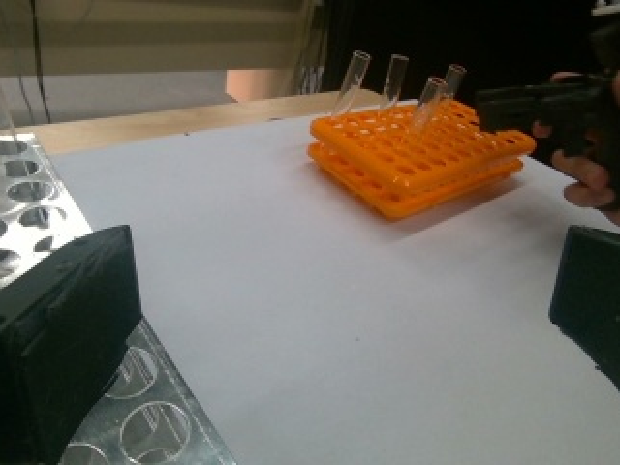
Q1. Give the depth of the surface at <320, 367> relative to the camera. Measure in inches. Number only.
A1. 9.4

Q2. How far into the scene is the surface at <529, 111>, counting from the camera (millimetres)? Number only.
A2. 338

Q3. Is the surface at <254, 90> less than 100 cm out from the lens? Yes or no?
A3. No

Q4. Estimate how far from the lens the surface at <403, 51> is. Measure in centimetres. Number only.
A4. 138.7

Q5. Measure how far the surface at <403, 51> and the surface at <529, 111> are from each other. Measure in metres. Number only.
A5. 1.169

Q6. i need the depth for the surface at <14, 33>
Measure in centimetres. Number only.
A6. 120.5

